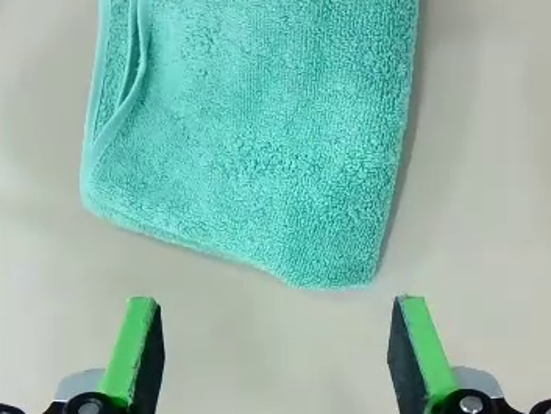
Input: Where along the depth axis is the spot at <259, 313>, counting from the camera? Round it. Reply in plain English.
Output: The photo places the spot at <259, 313> at a depth of 33 centimeters.
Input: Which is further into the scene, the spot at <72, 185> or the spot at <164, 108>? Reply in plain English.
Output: Between the spot at <72, 185> and the spot at <164, 108>, the more distant from the lens is the spot at <72, 185>.
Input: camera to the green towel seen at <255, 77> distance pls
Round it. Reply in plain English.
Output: Relative to the camera, the green towel seen at <255, 77> sits at a depth of 25 centimeters.
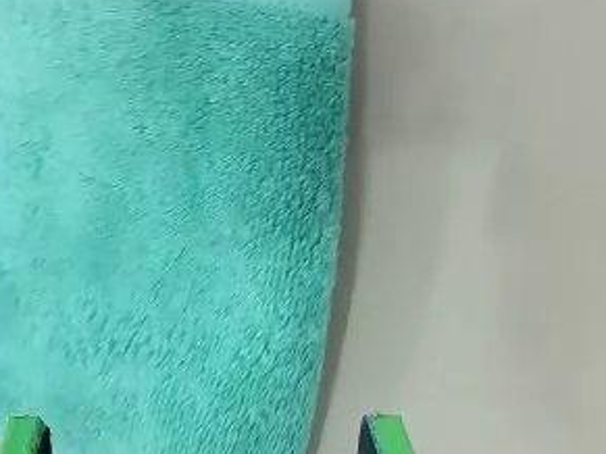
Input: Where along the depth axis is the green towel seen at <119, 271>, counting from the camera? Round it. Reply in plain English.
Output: The photo places the green towel seen at <119, 271> at a depth of 22 centimeters.
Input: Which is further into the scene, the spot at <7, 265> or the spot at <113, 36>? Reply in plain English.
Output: Between the spot at <7, 265> and the spot at <113, 36>, the more distant from the lens is the spot at <7, 265>.
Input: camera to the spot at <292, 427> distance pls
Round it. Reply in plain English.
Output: Relative to the camera, the spot at <292, 427> sits at a depth of 23 centimeters.
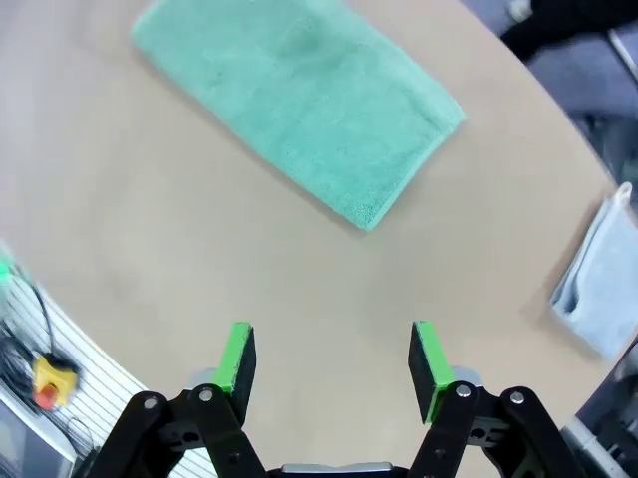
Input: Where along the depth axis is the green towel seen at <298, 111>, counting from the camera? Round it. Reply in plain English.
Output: The photo places the green towel seen at <298, 111> at a depth of 34 centimeters.
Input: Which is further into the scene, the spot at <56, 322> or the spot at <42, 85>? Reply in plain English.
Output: Between the spot at <56, 322> and the spot at <42, 85>, the more distant from the lens is the spot at <56, 322>.
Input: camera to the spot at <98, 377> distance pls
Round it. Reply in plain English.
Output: Relative to the camera, the spot at <98, 377> sits at a depth of 56 centimeters.
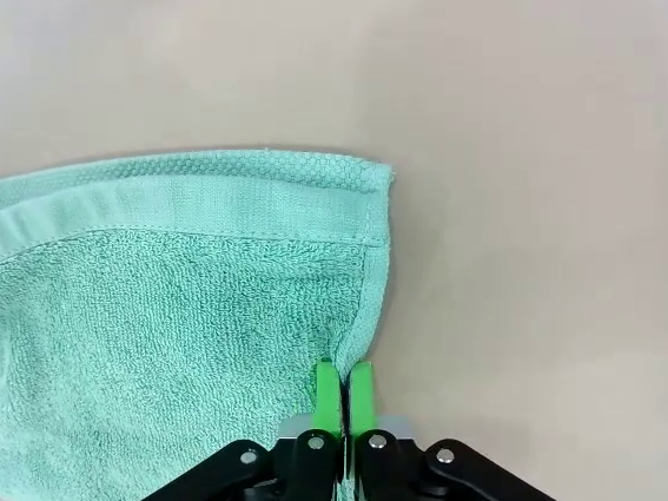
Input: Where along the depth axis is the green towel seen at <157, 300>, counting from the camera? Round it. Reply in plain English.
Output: The photo places the green towel seen at <157, 300> at a depth of 14 centimeters.
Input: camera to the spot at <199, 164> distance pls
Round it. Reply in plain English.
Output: Relative to the camera, the spot at <199, 164> sits at a depth of 14 centimeters.
